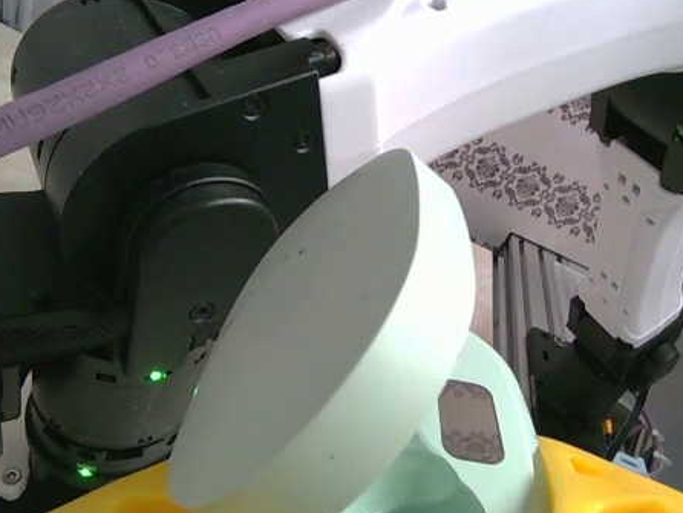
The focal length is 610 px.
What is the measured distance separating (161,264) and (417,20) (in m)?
0.089

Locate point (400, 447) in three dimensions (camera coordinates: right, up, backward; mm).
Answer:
(6, -20, -64)

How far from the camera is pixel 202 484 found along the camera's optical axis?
6.9cm

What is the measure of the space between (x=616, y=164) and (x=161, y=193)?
0.280 metres

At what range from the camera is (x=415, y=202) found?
7.7cm

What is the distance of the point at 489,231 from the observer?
2.698ft

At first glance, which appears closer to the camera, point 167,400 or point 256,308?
point 256,308

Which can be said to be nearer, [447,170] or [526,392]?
[526,392]

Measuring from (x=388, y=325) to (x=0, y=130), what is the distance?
0.315 feet

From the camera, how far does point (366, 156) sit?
15.8 centimetres

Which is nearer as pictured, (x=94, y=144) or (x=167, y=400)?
(x=94, y=144)

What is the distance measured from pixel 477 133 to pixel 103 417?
145mm

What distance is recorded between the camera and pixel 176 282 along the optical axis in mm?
139

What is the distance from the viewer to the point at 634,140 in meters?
0.310

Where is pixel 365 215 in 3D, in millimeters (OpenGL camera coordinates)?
(4, 6, -87)

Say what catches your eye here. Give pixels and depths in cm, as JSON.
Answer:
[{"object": "charging case", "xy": [349, 391], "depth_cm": 6.2}]

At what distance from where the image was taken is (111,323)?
15.2cm

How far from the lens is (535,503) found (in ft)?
0.251
